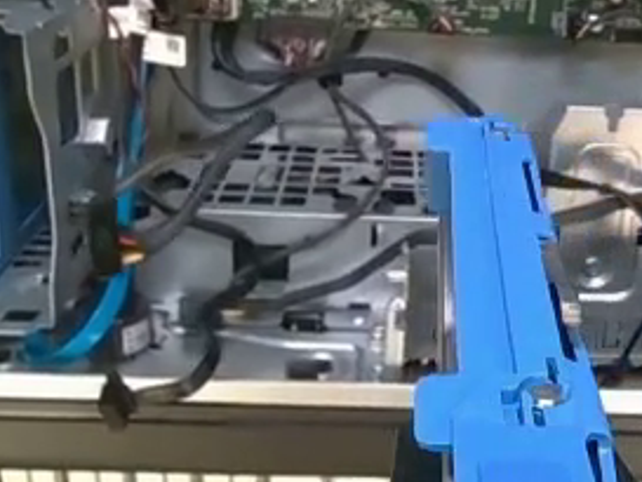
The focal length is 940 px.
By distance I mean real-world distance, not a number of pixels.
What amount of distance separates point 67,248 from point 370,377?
12.4cm

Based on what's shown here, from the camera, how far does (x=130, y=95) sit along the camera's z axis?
0.398 meters

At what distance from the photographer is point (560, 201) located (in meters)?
0.383

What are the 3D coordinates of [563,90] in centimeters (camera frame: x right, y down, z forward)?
(12.5, -7.7, 46.6)

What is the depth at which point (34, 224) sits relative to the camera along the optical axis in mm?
416

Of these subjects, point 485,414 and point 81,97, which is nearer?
point 485,414

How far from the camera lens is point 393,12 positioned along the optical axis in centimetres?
44.3

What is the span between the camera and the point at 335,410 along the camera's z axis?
0.358 metres

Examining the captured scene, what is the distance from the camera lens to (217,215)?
0.404 metres

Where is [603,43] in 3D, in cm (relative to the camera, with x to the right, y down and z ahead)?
(14.2, -9.9, 45.2)

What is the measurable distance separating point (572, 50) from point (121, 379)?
27.1 cm

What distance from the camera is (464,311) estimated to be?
0.509 ft

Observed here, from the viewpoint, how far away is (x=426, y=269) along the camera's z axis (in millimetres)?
394

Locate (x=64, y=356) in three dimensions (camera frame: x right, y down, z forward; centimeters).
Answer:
(-9.3, 4.2, 35.8)

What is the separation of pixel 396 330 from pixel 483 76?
0.573 feet

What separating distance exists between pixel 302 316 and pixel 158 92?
0.123 metres

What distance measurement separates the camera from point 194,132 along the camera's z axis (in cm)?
47.9

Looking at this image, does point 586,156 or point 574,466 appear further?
point 586,156

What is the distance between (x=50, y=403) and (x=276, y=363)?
0.274 feet

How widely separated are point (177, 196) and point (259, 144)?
0.079m

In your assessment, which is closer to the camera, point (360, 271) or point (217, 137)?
point (360, 271)

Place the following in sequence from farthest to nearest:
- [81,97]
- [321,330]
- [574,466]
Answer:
[321,330]
[81,97]
[574,466]

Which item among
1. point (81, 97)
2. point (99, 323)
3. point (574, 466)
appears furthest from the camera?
point (81, 97)
